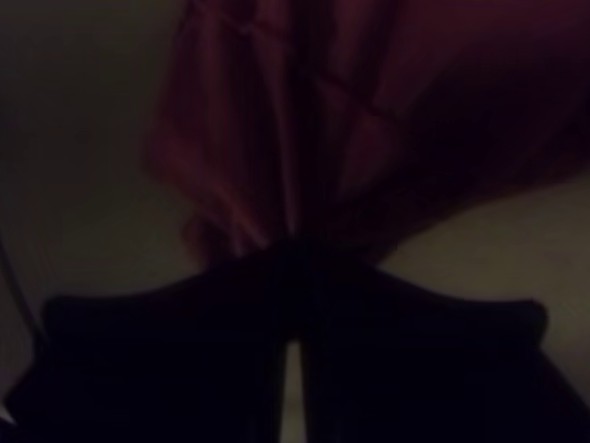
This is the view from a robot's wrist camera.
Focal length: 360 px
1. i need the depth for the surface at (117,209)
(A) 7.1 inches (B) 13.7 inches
(A)
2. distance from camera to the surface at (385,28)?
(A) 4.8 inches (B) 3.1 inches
(A)
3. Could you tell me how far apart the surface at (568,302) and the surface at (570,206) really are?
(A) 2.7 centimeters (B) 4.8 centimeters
(B)
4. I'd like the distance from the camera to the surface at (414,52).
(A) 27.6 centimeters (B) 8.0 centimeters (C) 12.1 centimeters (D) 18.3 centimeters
(C)
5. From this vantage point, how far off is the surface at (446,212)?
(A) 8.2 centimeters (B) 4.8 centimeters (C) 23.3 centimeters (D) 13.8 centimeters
(D)
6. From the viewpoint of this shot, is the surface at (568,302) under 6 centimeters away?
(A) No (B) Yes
(A)
